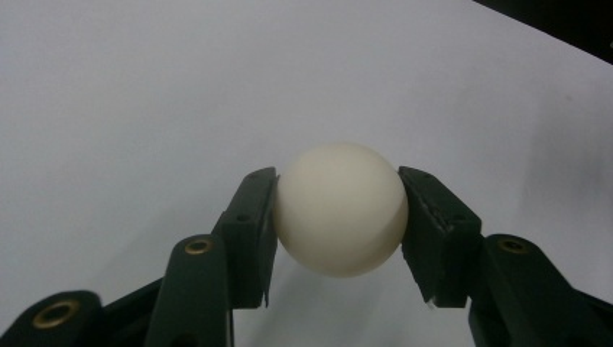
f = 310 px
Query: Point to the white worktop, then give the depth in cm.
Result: 143,93, 18.5cm
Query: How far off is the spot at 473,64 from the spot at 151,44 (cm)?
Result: ~24.5cm
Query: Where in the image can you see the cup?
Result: I don't see the cup anywhere in the frame.
